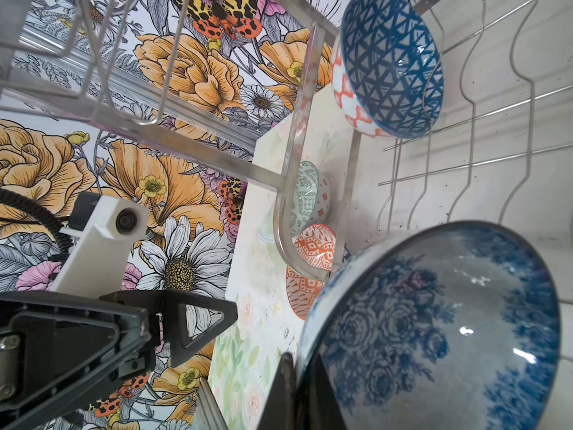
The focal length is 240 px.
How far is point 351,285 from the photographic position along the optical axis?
0.069 meters

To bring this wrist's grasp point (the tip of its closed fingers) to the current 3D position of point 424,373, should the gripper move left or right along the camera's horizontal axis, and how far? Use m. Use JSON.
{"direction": "right", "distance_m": 0.072}

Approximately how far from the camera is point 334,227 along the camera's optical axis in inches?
14.69

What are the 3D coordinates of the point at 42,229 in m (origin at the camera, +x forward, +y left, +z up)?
(0.590, 0.564, -0.033)

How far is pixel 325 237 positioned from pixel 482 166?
0.190 metres

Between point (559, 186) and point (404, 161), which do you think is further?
point (404, 161)

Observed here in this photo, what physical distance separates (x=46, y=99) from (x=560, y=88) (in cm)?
34.7

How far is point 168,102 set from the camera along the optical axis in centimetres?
71.9

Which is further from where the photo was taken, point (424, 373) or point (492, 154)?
point (492, 154)

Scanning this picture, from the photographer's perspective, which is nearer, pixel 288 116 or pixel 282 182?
pixel 282 182

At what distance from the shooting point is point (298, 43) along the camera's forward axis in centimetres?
45.5

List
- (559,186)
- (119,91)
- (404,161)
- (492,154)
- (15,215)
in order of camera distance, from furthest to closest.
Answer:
(119,91)
(15,215)
(404,161)
(492,154)
(559,186)

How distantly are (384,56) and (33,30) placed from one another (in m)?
0.768

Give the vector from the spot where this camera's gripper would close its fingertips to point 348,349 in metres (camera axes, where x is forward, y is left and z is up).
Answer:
(0.023, -0.027, -0.007)

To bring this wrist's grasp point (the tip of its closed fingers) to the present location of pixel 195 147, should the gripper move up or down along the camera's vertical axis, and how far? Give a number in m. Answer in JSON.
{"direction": "up", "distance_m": 0.101}

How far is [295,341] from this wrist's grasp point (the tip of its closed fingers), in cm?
32.6

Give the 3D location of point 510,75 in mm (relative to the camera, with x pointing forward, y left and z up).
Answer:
(213, -203, 118)

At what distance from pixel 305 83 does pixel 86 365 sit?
24.6 centimetres

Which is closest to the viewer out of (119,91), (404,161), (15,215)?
(404,161)

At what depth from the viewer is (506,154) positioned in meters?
0.199

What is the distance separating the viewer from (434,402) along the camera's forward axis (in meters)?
0.117

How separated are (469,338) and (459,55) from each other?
0.283 metres

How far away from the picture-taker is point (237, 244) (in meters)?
0.737

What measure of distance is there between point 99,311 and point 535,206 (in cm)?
29.7

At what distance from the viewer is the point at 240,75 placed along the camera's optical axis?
57.6cm

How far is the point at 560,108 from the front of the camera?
17.6 cm

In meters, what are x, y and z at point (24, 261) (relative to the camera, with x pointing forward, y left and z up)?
(0.572, 0.589, -0.099)
